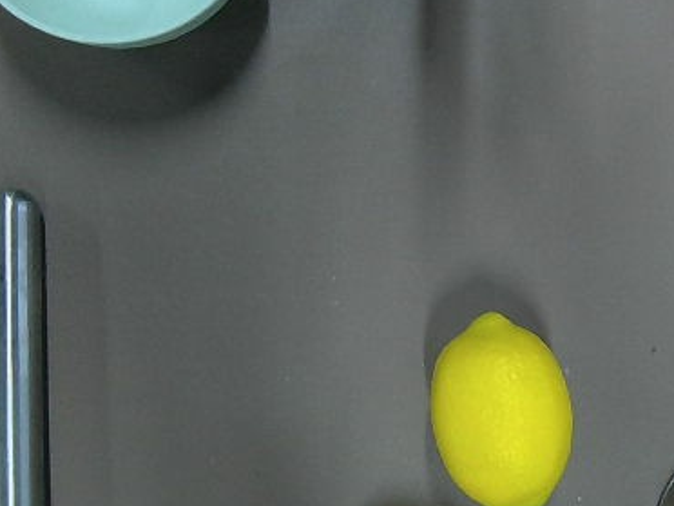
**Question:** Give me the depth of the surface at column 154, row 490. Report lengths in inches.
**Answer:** 16 inches

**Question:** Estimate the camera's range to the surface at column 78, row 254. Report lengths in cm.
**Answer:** 43 centimetres

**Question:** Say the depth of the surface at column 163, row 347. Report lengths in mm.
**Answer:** 422 millimetres

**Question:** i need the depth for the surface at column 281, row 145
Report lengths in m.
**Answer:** 0.43 metres

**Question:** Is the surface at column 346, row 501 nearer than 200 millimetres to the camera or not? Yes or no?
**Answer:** no

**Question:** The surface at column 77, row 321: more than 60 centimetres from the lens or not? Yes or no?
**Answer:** no

